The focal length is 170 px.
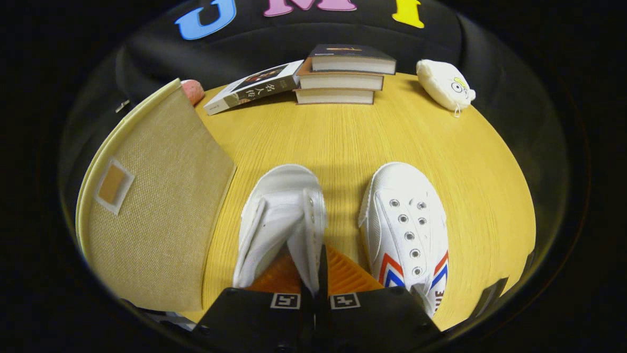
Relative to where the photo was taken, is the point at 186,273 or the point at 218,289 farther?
the point at 218,289

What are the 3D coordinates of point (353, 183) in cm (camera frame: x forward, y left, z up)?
(21.5, -5.0, -1.0)

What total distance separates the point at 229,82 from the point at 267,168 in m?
0.690

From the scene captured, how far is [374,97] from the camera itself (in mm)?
340

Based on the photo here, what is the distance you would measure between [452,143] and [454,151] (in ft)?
0.075

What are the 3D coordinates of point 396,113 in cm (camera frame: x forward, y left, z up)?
(29.5, -16.4, 14.4)

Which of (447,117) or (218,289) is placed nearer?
(218,289)

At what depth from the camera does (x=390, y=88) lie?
1.195 feet

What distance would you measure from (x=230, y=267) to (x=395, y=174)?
0.224 metres

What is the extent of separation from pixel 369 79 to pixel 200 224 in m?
0.380

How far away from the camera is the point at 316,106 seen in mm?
338

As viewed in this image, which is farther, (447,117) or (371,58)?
(447,117)

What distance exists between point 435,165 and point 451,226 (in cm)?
10.6

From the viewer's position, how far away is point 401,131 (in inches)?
10.26

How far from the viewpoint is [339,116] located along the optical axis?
1.003 feet

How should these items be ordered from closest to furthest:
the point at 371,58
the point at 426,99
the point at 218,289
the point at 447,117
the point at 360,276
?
the point at 360,276 → the point at 218,289 → the point at 371,58 → the point at 447,117 → the point at 426,99

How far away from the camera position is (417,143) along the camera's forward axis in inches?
9.44

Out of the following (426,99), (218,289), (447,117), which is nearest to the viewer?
(218,289)

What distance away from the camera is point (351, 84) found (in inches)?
11.20

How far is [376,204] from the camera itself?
14.3cm

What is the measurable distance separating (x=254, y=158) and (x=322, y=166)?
0.112 m

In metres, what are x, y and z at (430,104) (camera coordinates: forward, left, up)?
(0.311, -0.278, 0.200)

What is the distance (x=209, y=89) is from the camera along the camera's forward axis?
2.059ft
